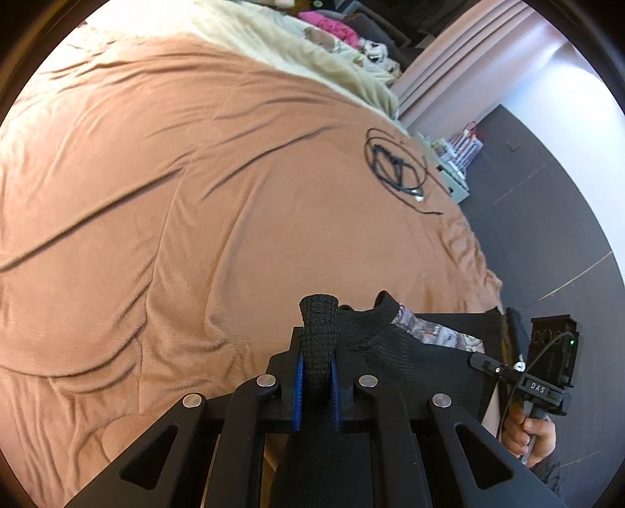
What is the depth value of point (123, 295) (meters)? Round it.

0.14

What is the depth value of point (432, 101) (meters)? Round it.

1.06

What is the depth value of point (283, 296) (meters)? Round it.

0.21

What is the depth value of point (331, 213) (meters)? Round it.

0.31

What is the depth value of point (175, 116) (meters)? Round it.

0.24

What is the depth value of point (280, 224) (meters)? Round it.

0.25

